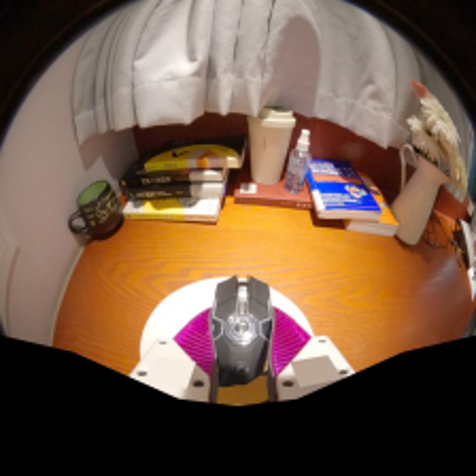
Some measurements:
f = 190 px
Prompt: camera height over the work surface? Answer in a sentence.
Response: The lens's height over the work surface is 0.247 m.

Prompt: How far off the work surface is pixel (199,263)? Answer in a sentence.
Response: Relative to the work surface, the height of pixel (199,263) is 0.000 m.

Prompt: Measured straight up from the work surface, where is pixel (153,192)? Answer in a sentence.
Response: Measured up from the work surface, pixel (153,192) is at 0.044 m.

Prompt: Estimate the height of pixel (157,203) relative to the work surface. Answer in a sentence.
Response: Measured up from the work surface, pixel (157,203) is at 0.024 m.

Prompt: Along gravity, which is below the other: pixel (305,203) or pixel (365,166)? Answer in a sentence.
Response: The one that's lower is pixel (305,203).

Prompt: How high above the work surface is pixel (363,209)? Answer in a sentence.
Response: Relative to the work surface, the height of pixel (363,209) is 0.057 m.

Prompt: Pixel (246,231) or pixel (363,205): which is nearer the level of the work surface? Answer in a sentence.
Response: Of pixel (246,231) and pixel (363,205), pixel (246,231) is lower.

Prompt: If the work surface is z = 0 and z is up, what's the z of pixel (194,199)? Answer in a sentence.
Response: Relative to the work surface, the height of pixel (194,199) is 0.030 m.

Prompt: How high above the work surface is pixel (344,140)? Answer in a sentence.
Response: Measured up from the work surface, pixel (344,140) is at 0.125 m.

